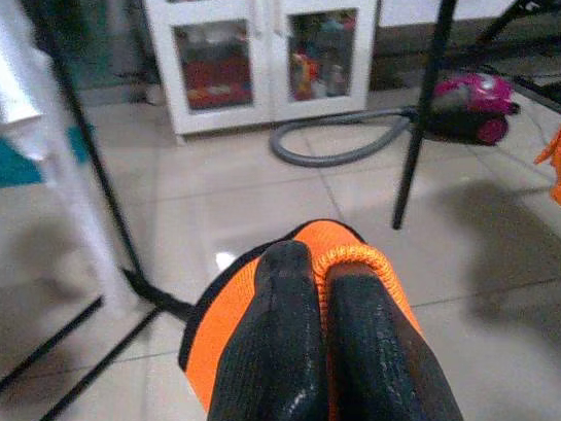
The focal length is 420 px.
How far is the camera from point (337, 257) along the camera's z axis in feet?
0.279

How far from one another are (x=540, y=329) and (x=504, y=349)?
0.098 meters

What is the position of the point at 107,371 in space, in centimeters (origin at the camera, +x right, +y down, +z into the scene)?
(-33.8, 31.4, 80.7)

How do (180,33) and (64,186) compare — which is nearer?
(64,186)

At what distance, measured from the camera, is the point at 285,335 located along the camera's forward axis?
63mm

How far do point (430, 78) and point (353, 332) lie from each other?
890 mm

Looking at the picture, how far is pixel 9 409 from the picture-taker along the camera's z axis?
0.773 m

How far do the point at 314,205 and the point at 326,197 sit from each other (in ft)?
0.160

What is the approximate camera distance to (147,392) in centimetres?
77.1

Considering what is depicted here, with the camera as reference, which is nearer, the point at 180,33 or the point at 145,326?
the point at 145,326

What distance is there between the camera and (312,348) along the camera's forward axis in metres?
0.061

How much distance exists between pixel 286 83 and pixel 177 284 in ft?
2.374

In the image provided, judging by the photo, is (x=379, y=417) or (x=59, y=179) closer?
(x=379, y=417)

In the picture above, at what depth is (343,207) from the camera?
1157mm

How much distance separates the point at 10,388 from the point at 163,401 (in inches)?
12.33

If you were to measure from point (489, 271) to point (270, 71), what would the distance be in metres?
0.836

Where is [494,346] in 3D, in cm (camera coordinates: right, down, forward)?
(44.2, 28.1, 85.1)

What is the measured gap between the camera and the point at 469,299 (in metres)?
0.930

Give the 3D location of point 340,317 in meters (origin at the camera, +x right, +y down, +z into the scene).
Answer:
(0.010, 0.018, 0.070)

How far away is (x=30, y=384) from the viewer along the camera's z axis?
80.7cm

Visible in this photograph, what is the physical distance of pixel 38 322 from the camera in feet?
2.957

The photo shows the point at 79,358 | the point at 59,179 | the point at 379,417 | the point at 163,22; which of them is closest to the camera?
the point at 379,417

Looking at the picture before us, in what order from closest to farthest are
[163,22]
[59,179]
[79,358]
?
[59,179] → [79,358] → [163,22]
